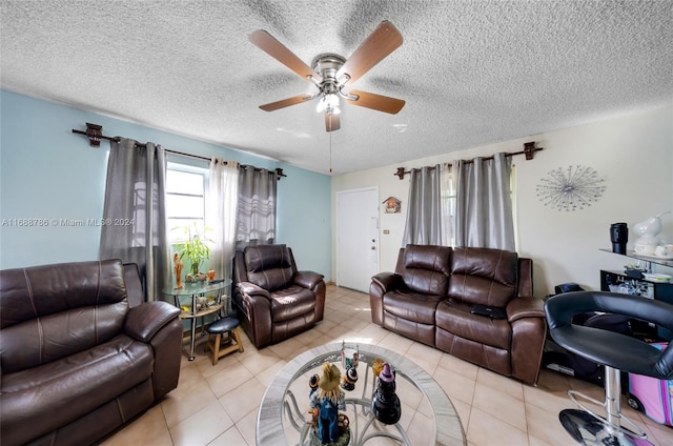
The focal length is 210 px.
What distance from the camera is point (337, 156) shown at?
3326 mm

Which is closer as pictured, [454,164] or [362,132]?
[362,132]

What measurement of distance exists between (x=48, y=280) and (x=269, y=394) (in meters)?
1.94

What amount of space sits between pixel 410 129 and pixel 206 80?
79.5 inches

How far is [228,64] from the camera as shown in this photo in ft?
4.69

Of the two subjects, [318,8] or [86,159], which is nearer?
[318,8]

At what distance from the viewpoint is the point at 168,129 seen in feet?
8.01

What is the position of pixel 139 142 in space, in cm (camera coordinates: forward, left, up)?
(227, 212, 87)

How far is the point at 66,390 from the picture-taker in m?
1.16

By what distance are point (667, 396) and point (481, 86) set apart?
96.6 inches

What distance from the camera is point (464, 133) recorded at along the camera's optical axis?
2.51 m

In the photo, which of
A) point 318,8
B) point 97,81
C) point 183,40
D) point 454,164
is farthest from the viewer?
point 454,164

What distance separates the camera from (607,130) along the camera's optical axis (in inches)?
85.1

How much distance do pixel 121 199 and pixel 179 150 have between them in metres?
0.82

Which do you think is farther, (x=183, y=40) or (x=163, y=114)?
(x=163, y=114)

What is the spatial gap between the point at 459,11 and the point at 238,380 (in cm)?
296

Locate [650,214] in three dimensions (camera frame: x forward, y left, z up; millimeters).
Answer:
(1989, -2959, 84)

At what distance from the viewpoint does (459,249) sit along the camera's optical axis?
2729 mm

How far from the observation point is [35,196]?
1.79 meters

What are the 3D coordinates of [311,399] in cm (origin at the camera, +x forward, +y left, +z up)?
(112, 13, -94)

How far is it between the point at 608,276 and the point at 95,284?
463cm

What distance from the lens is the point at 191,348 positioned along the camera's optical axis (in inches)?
83.7

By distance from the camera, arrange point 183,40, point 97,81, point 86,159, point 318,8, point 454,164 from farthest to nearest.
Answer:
point 454,164 → point 86,159 → point 97,81 → point 183,40 → point 318,8
